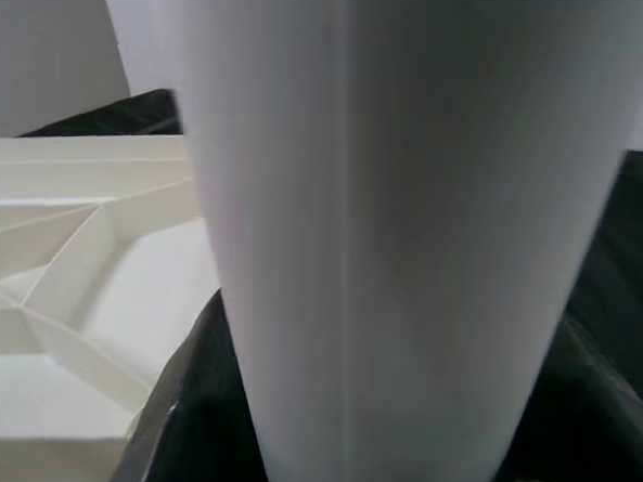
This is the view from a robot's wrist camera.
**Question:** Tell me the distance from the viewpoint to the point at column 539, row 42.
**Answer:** approximately 40 millimetres

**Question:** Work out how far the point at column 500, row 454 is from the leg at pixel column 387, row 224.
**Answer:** approximately 38 millimetres

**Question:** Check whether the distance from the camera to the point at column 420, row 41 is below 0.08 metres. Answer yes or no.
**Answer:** yes

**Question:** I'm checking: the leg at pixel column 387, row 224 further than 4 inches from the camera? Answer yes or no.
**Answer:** no

